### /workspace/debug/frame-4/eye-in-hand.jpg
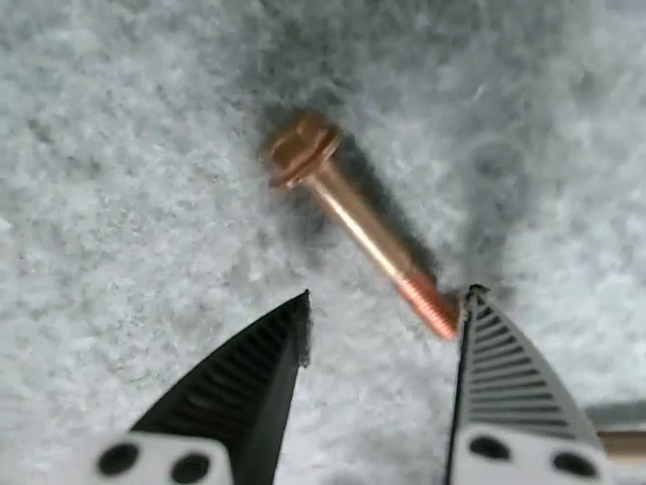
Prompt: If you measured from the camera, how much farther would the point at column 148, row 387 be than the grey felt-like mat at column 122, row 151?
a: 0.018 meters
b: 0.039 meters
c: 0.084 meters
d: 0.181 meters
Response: b

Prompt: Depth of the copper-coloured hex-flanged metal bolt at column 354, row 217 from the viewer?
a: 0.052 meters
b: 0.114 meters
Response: b

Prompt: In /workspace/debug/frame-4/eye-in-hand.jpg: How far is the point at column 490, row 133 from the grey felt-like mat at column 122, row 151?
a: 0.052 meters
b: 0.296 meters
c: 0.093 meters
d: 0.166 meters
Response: c

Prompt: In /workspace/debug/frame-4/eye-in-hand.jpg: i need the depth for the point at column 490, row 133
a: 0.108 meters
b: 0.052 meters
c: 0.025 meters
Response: a

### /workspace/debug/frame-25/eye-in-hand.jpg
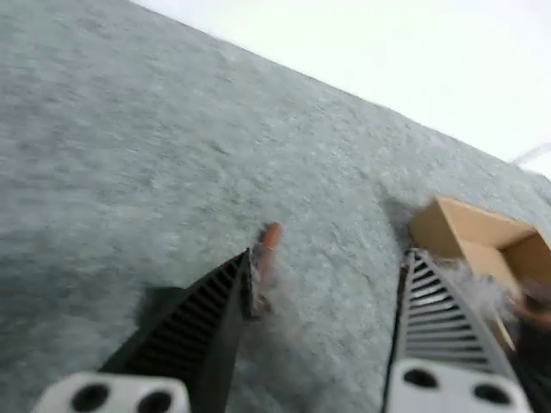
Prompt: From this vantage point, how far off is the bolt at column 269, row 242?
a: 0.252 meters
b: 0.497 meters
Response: a

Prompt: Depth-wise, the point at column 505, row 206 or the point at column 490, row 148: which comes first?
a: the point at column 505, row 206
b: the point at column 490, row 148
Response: a

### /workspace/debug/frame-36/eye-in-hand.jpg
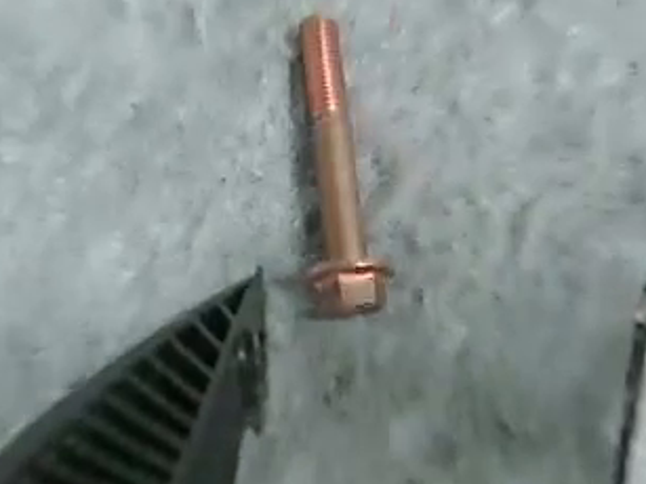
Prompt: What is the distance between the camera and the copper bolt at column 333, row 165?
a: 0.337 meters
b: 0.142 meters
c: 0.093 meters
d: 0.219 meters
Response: d

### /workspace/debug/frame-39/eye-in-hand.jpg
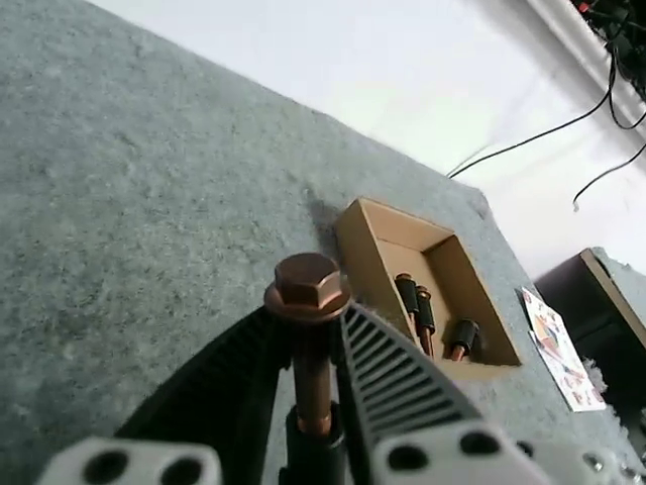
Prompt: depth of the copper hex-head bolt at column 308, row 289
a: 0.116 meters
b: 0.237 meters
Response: a

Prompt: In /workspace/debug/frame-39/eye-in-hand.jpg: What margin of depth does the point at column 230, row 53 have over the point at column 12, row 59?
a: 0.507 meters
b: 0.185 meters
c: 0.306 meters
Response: b

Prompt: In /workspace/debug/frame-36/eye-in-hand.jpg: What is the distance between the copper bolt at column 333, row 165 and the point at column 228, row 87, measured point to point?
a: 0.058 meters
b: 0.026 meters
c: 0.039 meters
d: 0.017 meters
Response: c

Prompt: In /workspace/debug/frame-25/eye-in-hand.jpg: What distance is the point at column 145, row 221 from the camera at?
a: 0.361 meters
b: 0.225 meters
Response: b

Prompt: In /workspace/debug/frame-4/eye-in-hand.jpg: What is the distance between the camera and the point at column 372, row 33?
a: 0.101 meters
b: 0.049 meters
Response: a

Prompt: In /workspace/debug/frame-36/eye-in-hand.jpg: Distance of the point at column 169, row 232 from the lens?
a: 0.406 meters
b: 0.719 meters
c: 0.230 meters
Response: c

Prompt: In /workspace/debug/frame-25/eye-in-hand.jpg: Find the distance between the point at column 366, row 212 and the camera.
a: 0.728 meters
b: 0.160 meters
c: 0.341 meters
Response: c

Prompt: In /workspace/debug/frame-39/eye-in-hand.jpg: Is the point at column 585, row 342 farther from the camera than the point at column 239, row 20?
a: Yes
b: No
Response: a

